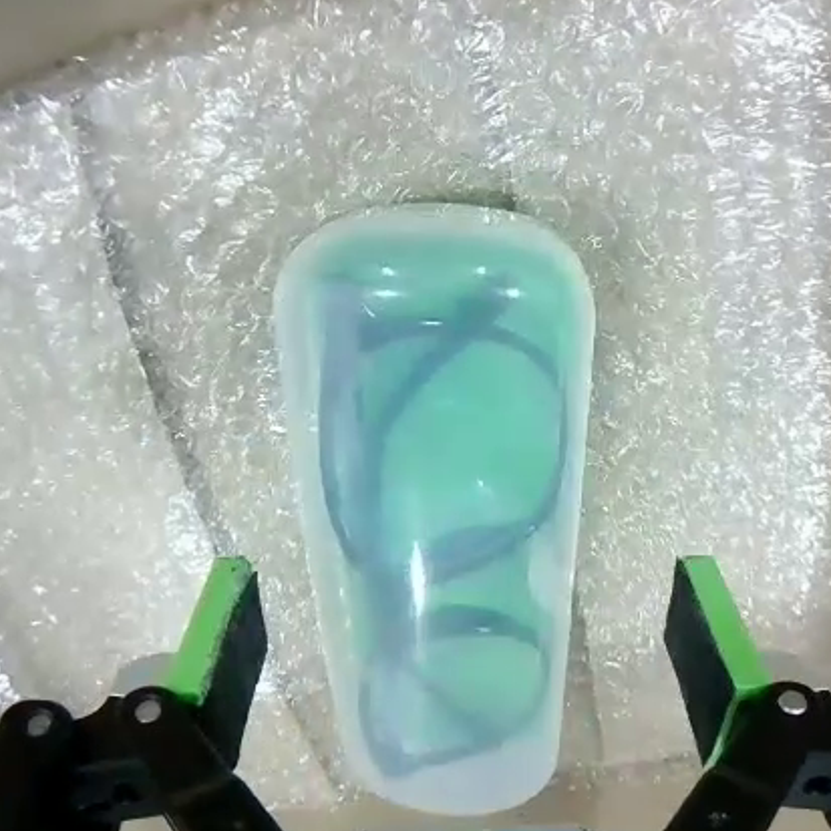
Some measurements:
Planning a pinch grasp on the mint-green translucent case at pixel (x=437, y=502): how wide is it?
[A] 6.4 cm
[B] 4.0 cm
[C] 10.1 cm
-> A
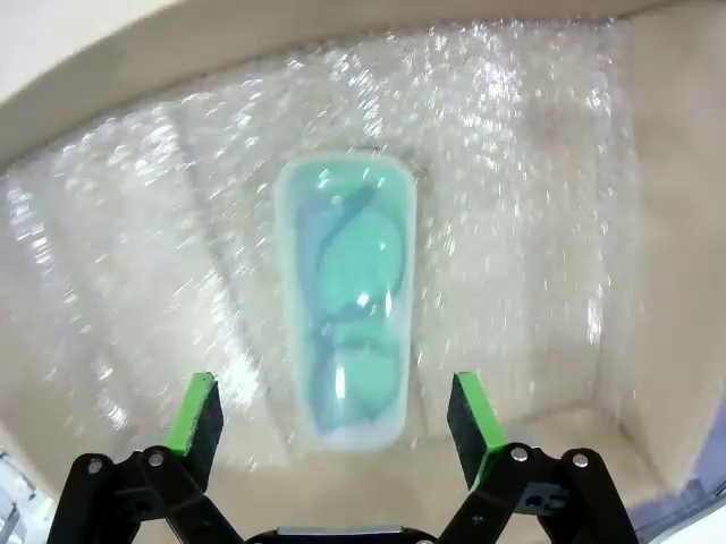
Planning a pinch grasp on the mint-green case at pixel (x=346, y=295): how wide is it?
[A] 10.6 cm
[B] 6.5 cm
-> B
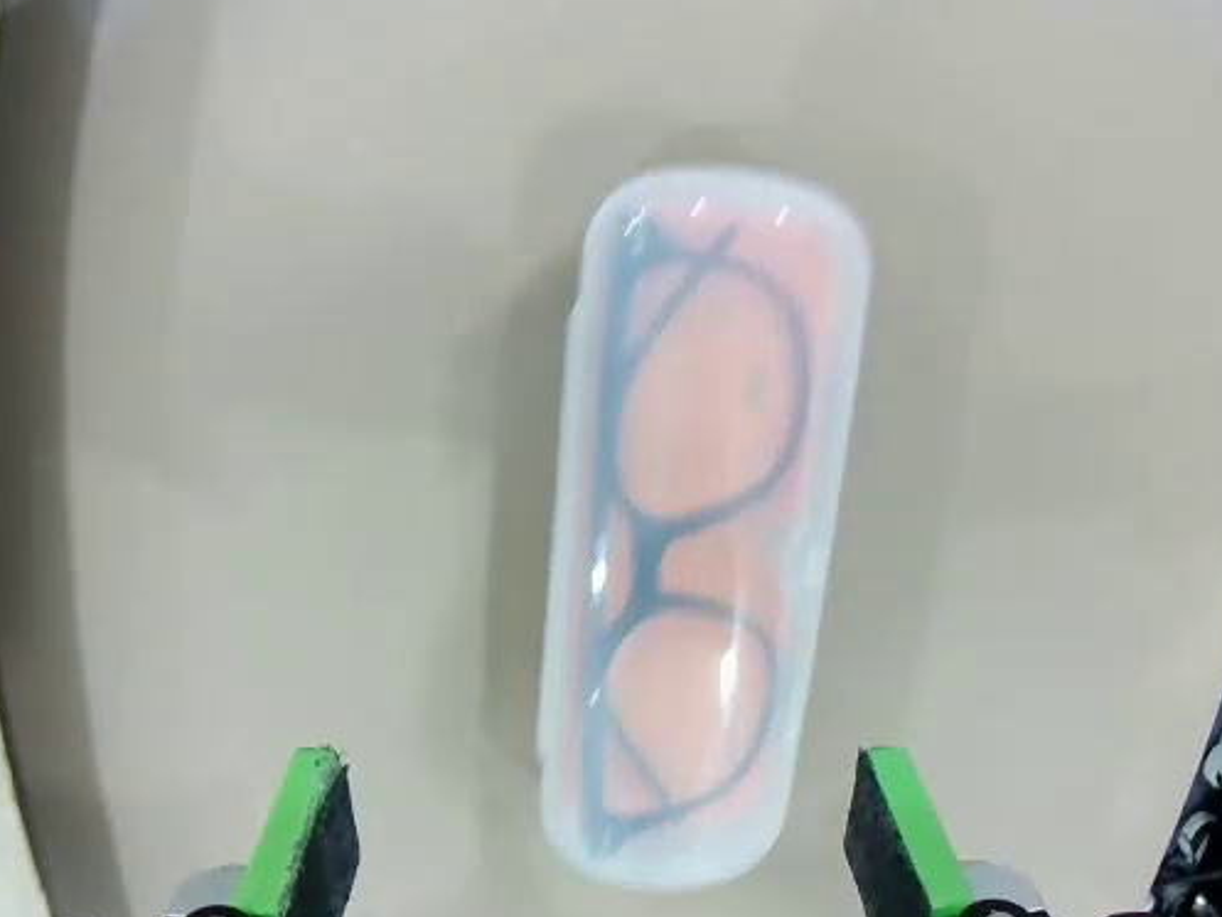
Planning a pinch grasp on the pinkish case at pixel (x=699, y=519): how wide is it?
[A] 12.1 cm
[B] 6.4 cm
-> B
